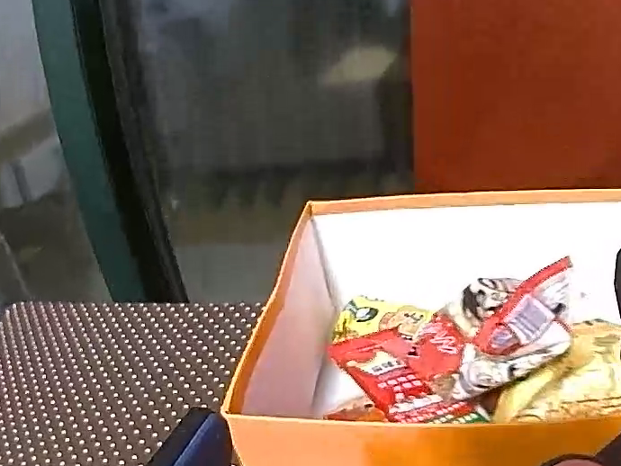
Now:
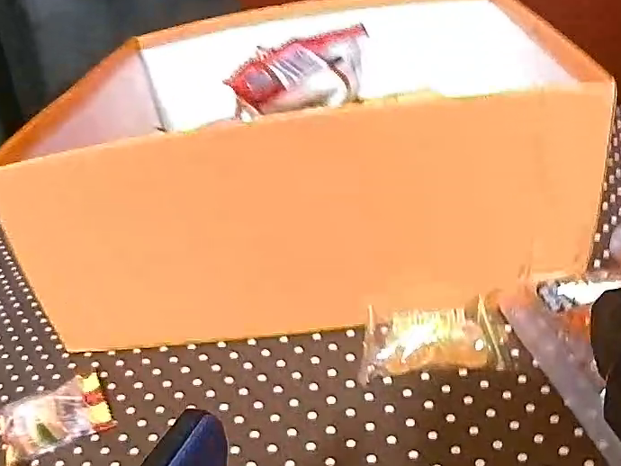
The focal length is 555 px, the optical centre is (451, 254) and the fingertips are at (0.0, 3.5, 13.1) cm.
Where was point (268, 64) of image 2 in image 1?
[506, 319]
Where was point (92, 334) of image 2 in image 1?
out of view
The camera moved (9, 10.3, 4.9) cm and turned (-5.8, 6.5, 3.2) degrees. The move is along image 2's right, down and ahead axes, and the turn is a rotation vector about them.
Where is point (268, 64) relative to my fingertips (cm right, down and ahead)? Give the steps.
In image 1: (506, 319)
Lens distortion: too large to triangulate
Estimated depth ~ 27.1 cm
Right of the camera ~ -9.7 cm
Down from the camera ~ -10.1 cm
From the fingertips = (right, down, depth) - fingertips = (-9.7, -10.1, 27.1) - (0.0, 3.5, 13.1) = (-9.7, -13.6, 14.0) cm
If I closed now, would that point be between the fingertips? no
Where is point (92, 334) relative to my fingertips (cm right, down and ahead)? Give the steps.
In image 1: out of view, so can't triangulate
Estimated depth ~ 26.7 cm
Right of the camera ~ -20.5 cm
Down from the camera ~ 4.5 cm
From the fingertips = (right, down, depth) - fingertips = (-20.5, 4.5, 26.7) - (0.0, 3.5, 13.1) = (-20.5, 1.0, 13.6) cm
If I closed now, would that point be between the fingertips? no
